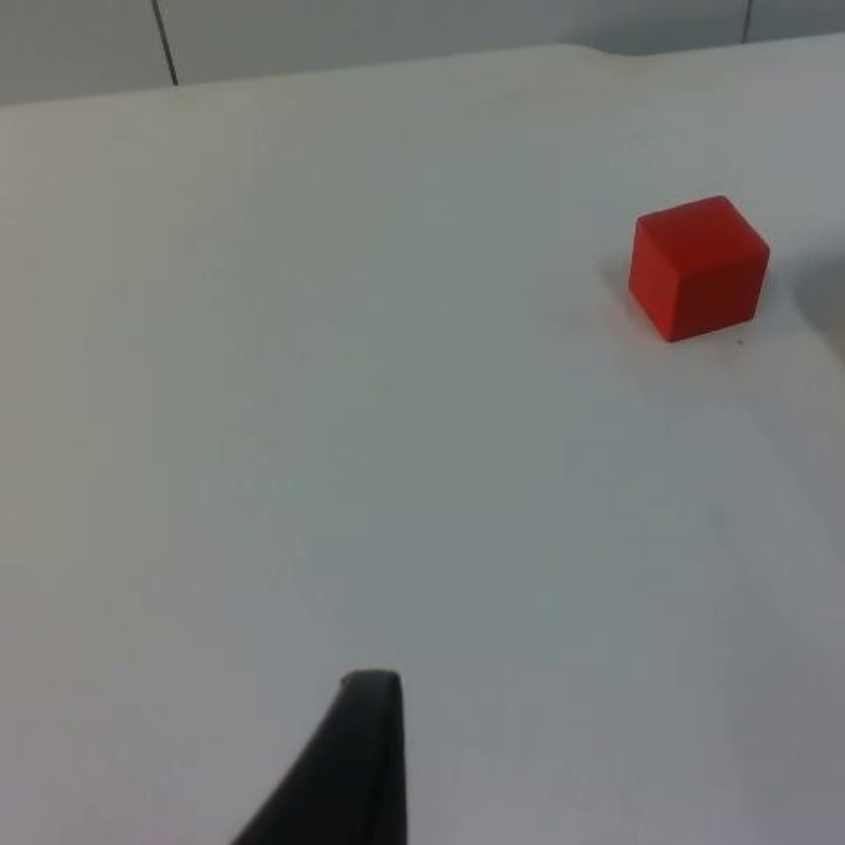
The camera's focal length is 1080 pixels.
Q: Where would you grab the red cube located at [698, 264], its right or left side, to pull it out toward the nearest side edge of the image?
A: right
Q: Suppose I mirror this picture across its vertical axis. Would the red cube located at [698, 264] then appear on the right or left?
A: left
